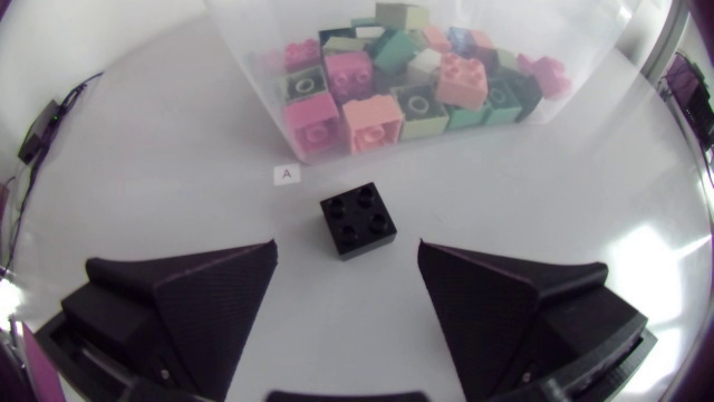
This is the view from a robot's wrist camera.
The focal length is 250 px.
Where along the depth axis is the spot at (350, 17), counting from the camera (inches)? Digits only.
3.0

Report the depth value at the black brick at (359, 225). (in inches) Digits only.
5.0

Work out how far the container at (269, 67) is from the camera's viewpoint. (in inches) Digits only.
3.6

